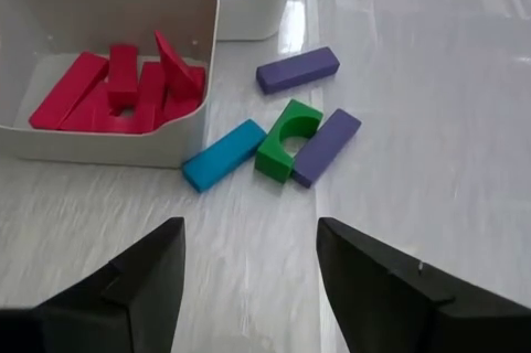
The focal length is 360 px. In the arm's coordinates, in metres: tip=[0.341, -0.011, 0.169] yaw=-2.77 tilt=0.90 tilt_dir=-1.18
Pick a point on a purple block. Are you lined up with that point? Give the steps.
Purple block: at (326, 146)
Spot straight below the gripper: (233, 327)
Error right in the image ≈ 0.078 m
Error up in the image ≈ 0.137 m
Image right, in the arm's axes = (cos(yaw), sin(yaw)) = (cos(-2.77), sin(-2.77)) = (-0.932, -0.363)
Image up, in the arm's axes = (-sin(yaw), cos(yaw)) = (0.363, -0.932)
Move = error right × image right + error up × image up = 0.078 × (-0.932, -0.363) + 0.137 × (0.363, -0.932) = (-0.023, -0.156) m
Target = tip + move = (0.341, -0.011) + (-0.023, -0.156) = (0.318, -0.167) m
Distance to move = √((-0.023)² + (-0.156)²) = 0.158 m
Lined up (within 0.02 m)? 0.158 ≥ 0.02, so no
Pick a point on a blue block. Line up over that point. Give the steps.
Blue block: at (224, 153)
Spot straight below the gripper: (233, 327)
Error right in the image ≈ -0.006 m
Error up in the image ≈ 0.129 m
Image right, in the arm's axes = (cos(yaw), sin(yaw)) = (cos(-2.77), sin(-2.77)) = (-0.932, -0.363)
Image up, in the arm's axes = (-sin(yaw), cos(yaw)) = (0.363, -0.932)
Move = error right × image right + error up × image up = -0.006 × (-0.932, -0.363) + 0.129 × (0.363, -0.932) = (0.052, -0.118) m
Target = tip + move = (0.341, -0.011) + (0.052, -0.118) = (0.393, -0.129) m
Distance to move = √(0.052² + (-0.118)²) = 0.129 m
Lined up to begin with (within 0.02 m)? 0.129 ≥ 0.02, so no
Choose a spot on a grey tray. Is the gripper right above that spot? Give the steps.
Grey tray: at (25, 131)
Spot straight below the gripper: (233, 327)
Error right in the image ≈ -0.152 m
Error up in the image ≈ 0.123 m
Image right, in the arm's axes = (cos(yaw), sin(yaw)) = (cos(-2.77), sin(-2.77)) = (-0.932, -0.363)
Image up, in the arm's axes = (-sin(yaw), cos(yaw)) = (0.363, -0.932)
Move = error right × image right + error up × image up = -0.152 × (-0.932, -0.363) + 0.123 × (0.363, -0.932) = (0.186, -0.059) m
Target = tip + move = (0.341, -0.011) + (0.186, -0.059) = (0.527, -0.070) m
Distance to move = √(0.186² + (-0.059)²) = 0.195 m
Lined up (within 0.02 m)? 0.195 ≥ 0.02, so no
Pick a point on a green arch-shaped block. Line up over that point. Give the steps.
Green arch-shaped block: at (288, 137)
Spot straight below the gripper: (233, 327)
Error right in the image ≈ 0.050 m
Error up in the image ≈ 0.153 m
Image right, in the arm's axes = (cos(yaw), sin(yaw)) = (cos(-2.77), sin(-2.77)) = (-0.932, -0.363)
Image up, in the arm's axes = (-sin(yaw), cos(yaw)) = (0.363, -0.932)
Move = error right × image right + error up × image up = 0.050 × (-0.932, -0.363) + 0.153 × (0.363, -0.932) = (0.009, -0.161) m
Target = tip + move = (0.341, -0.011) + (0.009, -0.161) = (0.350, -0.172) m
Distance to move = √(0.009² + (-0.161)²) = 0.161 m
Lined up to begin with (within 0.02 m)? 0.161 ≥ 0.02, so no
